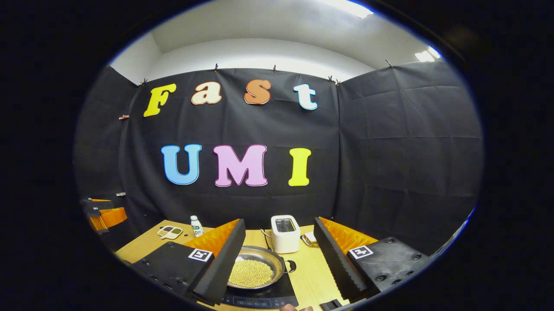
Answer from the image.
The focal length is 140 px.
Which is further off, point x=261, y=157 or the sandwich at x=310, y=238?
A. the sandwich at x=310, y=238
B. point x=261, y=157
B
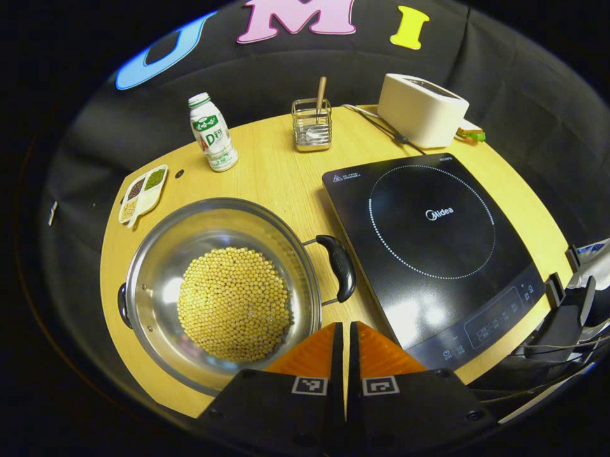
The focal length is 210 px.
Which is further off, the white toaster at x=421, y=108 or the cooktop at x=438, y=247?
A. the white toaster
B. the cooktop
A
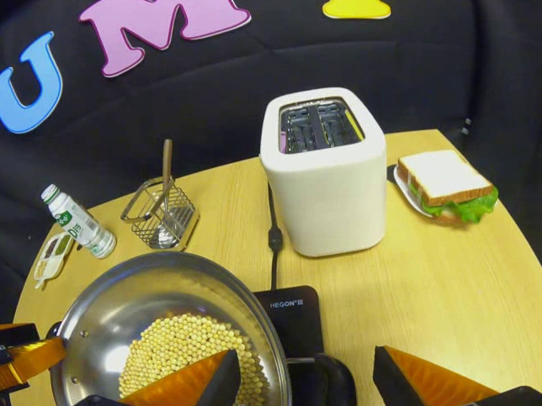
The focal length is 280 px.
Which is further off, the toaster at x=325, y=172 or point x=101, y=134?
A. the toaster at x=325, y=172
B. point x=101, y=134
B
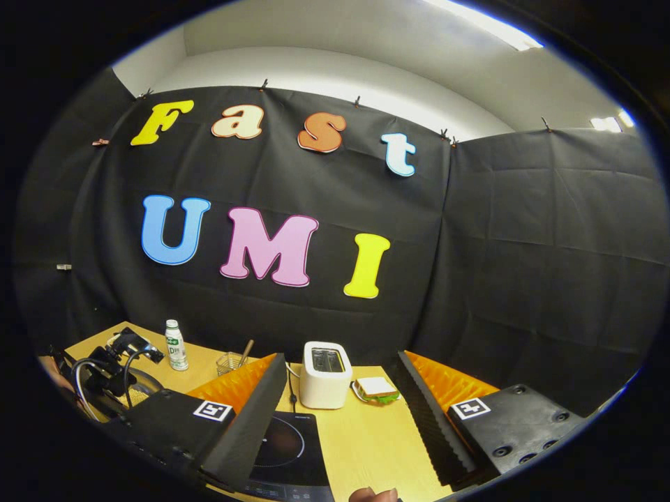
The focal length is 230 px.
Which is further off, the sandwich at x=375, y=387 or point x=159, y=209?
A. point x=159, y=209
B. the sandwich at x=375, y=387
A
